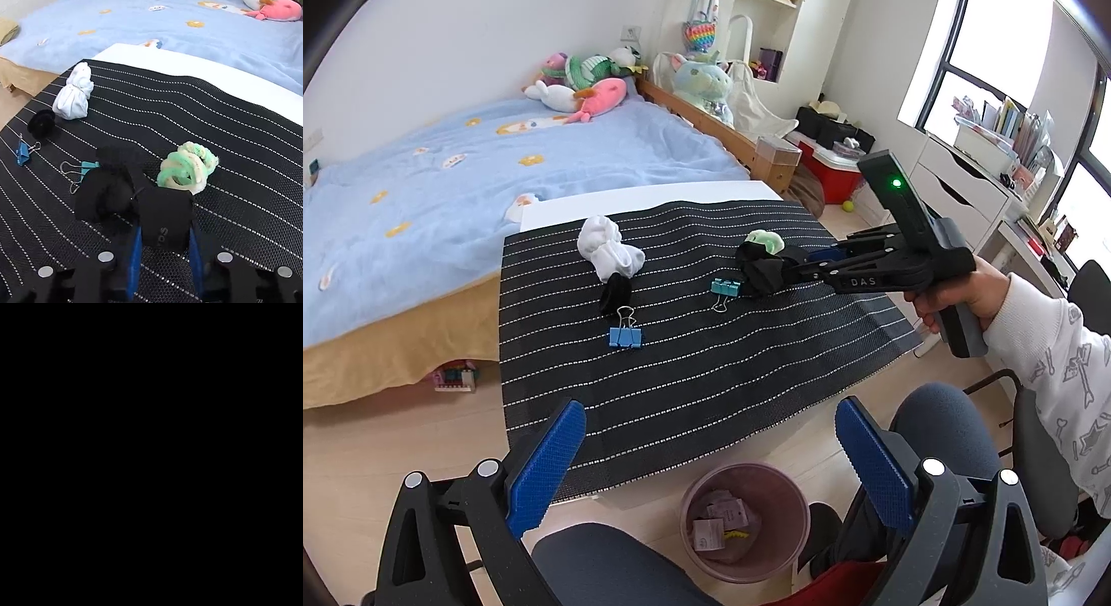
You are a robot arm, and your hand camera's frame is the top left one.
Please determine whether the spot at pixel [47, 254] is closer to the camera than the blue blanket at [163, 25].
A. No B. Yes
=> B
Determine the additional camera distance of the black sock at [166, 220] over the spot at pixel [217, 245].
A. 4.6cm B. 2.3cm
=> B
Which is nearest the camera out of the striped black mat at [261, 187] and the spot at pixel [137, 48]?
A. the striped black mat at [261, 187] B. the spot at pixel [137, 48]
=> A
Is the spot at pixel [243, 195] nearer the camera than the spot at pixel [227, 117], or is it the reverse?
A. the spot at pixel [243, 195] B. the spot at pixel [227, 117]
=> A
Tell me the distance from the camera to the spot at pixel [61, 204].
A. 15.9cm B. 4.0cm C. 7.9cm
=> A
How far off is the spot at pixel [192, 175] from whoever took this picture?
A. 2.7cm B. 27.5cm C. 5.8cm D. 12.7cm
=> D
